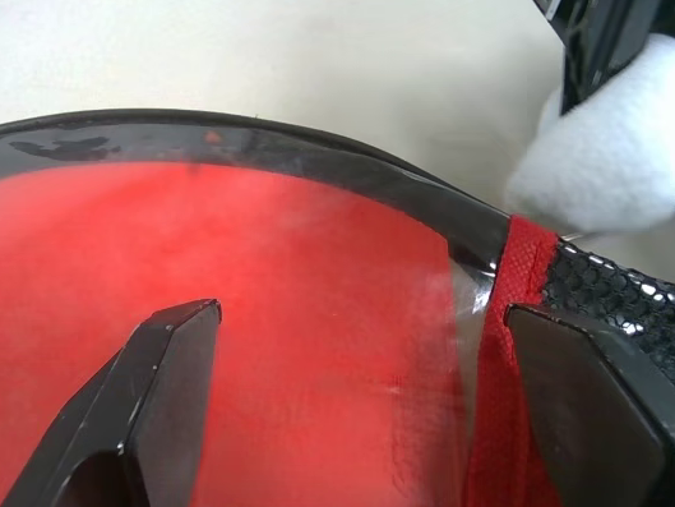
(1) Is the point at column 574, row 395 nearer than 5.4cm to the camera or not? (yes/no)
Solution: No.
